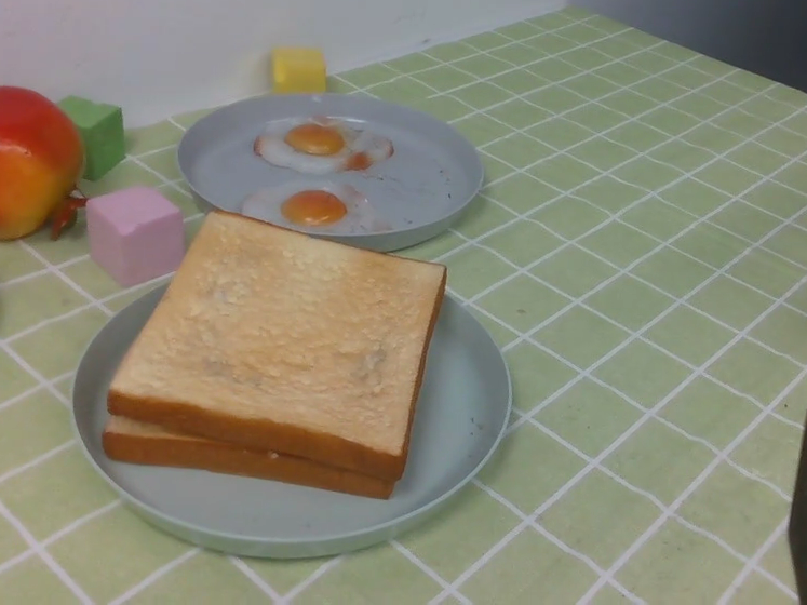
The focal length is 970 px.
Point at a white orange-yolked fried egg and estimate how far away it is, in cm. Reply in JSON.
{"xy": [311, 144], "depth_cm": 68.4}
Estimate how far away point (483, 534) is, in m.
0.410
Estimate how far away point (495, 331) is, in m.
0.543
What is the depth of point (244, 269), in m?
0.444
